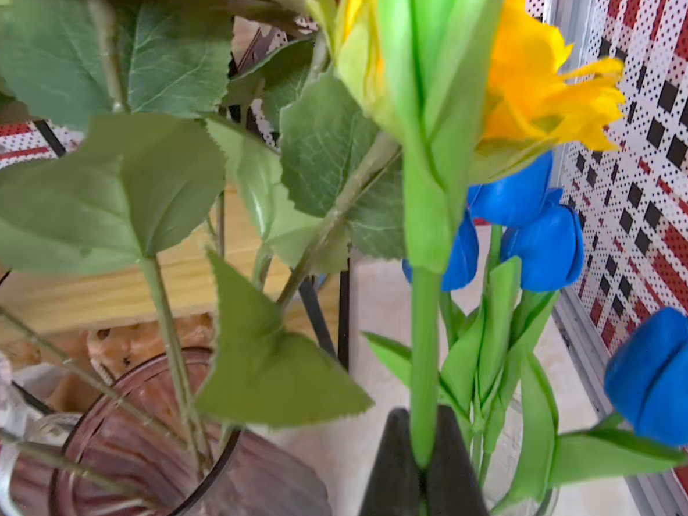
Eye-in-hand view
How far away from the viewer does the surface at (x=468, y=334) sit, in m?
0.188m

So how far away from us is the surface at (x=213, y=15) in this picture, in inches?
6.1in

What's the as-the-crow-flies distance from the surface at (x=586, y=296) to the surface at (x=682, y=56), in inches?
12.8in

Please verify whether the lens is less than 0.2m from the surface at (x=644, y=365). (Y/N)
Y

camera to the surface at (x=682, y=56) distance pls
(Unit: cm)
25.7cm

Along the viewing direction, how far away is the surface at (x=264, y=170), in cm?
15.8cm

